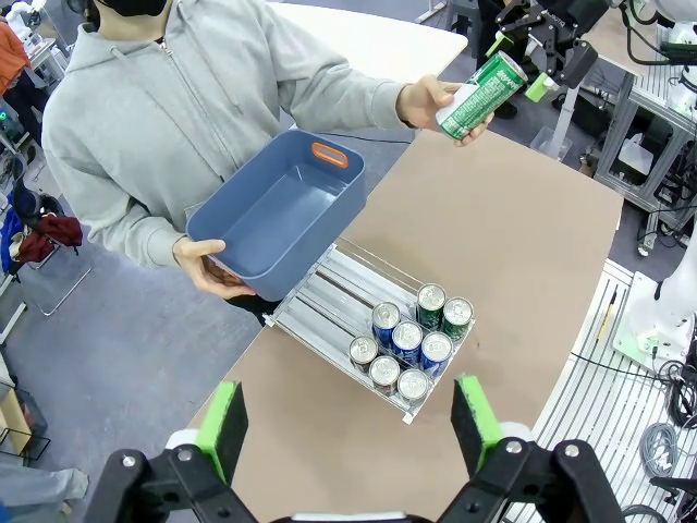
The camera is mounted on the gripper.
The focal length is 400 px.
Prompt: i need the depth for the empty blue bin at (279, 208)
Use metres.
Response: approximately 0.717 metres

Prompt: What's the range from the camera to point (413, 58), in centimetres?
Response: approximately 123.7 centimetres

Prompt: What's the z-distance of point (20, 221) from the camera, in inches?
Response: approximately 65.8 inches

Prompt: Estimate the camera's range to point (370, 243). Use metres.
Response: approximately 0.909 metres

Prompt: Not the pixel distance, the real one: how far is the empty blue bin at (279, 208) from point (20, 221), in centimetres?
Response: approximately 201.3 centimetres

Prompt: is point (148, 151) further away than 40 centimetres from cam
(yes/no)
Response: yes

